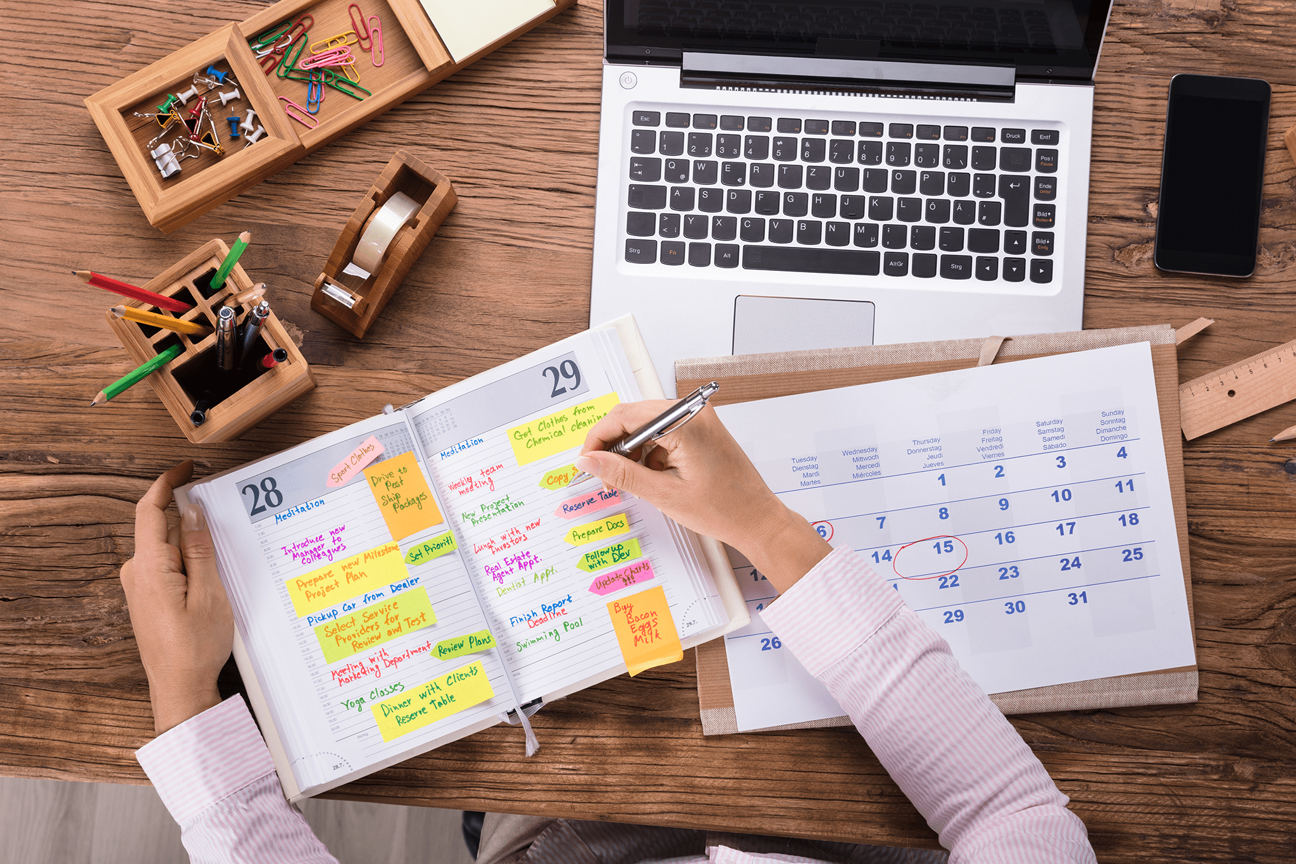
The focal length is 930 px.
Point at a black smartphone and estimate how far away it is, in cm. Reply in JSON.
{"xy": [1210, 176], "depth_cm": 65.2}
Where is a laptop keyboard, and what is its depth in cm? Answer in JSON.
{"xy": [841, 194], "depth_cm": 65.1}
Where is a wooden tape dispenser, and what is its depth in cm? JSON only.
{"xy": [383, 242], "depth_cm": 61.0}
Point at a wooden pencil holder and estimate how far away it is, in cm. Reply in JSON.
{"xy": [200, 352], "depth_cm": 55.3}
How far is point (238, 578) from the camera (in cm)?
59.5
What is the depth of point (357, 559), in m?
0.594
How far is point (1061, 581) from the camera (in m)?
0.613
